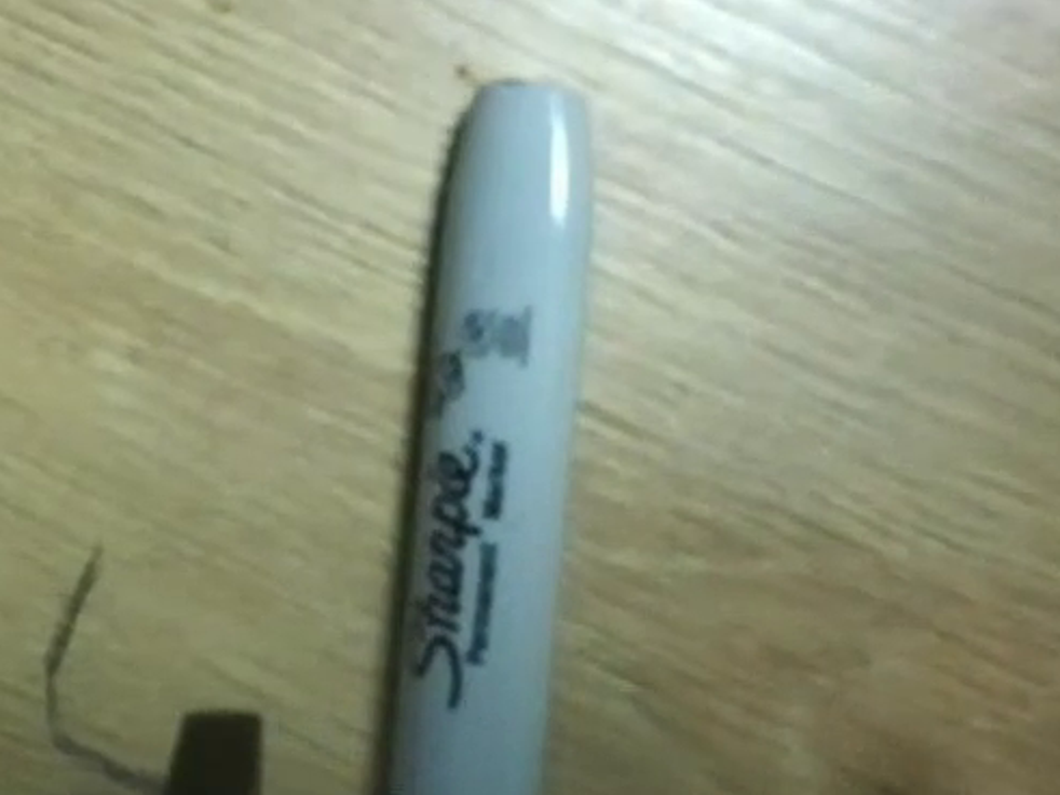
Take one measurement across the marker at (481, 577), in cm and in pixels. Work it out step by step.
Physical span ≈ 1.7 cm
Edge pixels: (411, 572), (555, 583)
Span in pixels = √((555 − 411)² + (583 − 572)²) = 144 px
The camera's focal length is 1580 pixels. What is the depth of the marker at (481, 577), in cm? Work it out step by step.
Distance = focal length × physical span / span in pixels = 1580 × 1.7 / 144 = 18.7 cm
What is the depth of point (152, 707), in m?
0.208
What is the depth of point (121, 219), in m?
0.194
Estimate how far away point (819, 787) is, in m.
0.208
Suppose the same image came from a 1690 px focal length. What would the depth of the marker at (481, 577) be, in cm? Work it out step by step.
Distance = focal length × physical span / span in pixels = 1690 × 1.7 / 144 = 20.0 cm
